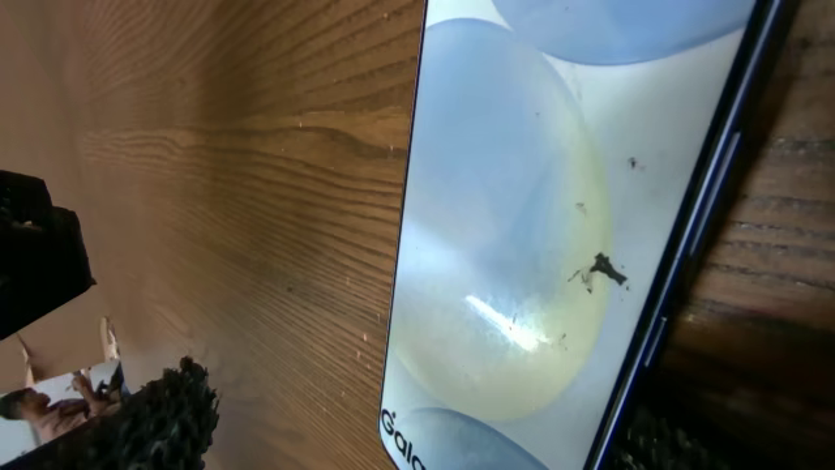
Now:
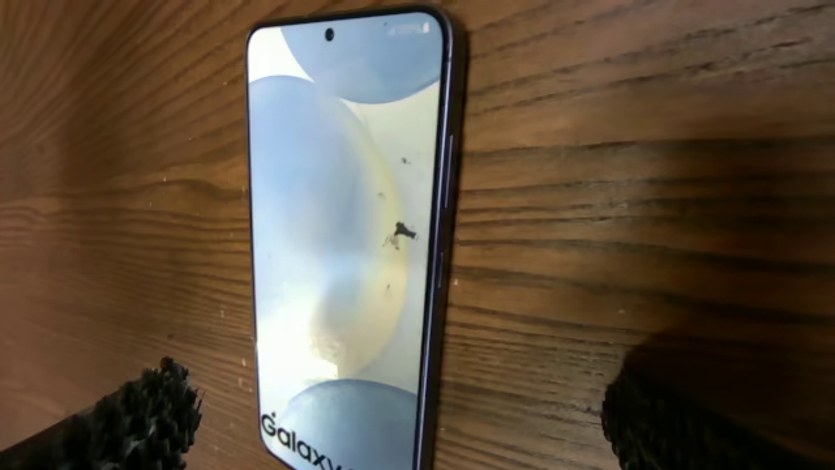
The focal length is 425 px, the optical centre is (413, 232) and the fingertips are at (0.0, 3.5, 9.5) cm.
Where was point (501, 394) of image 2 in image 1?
out of view
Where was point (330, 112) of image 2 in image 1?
[528, 75]
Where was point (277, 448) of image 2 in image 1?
[392, 449]
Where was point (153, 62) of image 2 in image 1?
out of view
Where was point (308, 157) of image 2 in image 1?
[488, 134]
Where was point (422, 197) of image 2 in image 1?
[651, 228]
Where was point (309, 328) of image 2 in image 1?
[447, 344]
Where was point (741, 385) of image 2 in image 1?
out of view
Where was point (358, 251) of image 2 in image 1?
[529, 275]
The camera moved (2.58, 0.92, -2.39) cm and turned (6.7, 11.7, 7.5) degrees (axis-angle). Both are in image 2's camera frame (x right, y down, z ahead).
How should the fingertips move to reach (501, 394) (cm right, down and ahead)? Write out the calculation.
In image 1: out of view, so can't triangulate
Depth ≈ 11.6 cm
Right of the camera = (x - centre x) × depth / focal length = (501 - 413) × 11.6 / 425 = 2.4 cm
Down from the camera = (y - centre y) × depth / focal length = (394 - 232) × 11.6 / 425 = 4.4 cm
From the fingertips = (right, down, depth) - fingertips = (2.4, 4.4, 11.6) - (0.0, 3.5, 9.5) = (2.4, 0.9, 2.1) cm
Would the fingertips close on that exact spot? no
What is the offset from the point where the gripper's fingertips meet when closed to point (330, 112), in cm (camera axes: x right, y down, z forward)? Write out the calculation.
In image 1: (528, 75)
Lens distortion: small
Corrected for the turn = (528, 75) rotated by (-6.7, -11.7, -7.5) degrees = (420, 126)
Disparity in x = 420 - 330 = 90 px
Pixels from centre = 420 - 413 = 7 px
Depth = (focal length × move right - pixels from centre × move ahead) / disparity = (425 × 2.58 - 7 × (-2.39)) / 90 = (1096.5 - (-16.73)) / 90 = 1113.23 / 90 = 12.4 cm
Right of the camera = (x - centre x) × depth / focal length = (330 - 413) × 12.4 / 425 = -2.4 cm
Down from the camera = (y - centre y) × depth / focal length = (112 - 232) × 12.4 / 425 = -3.5 cm
From the fingertips = (right, down, depth) - fingertips = (-2.4, -3.5, 12.4) - (0.0, 3.5, 9.5) = (-2.4, -7.0, 2.9) cm
Would the fingertips close on that exact spot? no
